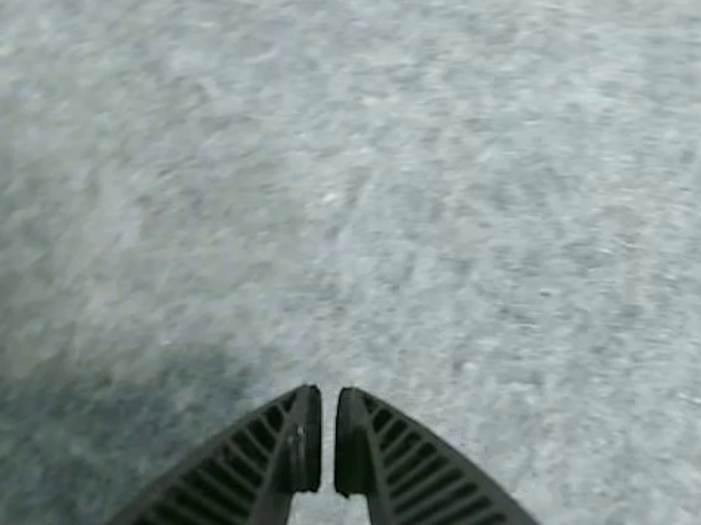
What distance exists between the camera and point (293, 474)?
0.11m

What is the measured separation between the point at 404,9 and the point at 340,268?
0.09 metres

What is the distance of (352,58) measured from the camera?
211mm

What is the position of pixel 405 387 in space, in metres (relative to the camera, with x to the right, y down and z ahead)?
(0.014, 0.033, 0.173)

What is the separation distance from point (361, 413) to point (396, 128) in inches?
4.32

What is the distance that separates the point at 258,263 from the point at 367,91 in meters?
0.07

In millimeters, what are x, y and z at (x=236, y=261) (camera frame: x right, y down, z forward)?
(-31, 0, 185)

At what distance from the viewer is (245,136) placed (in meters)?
0.20

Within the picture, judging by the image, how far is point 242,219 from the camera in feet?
0.62

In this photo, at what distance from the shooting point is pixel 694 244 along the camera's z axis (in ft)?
0.64

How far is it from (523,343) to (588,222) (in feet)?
0.14

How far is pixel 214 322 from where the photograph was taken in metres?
0.18

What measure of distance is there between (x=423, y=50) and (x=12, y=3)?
0.13 m

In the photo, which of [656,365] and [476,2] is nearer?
[656,365]

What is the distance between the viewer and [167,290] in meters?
0.18

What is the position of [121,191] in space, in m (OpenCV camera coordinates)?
(-0.063, -0.020, 0.191)

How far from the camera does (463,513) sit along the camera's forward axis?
0.09m

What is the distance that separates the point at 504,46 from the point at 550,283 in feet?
0.27

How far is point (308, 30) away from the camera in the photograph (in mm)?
215
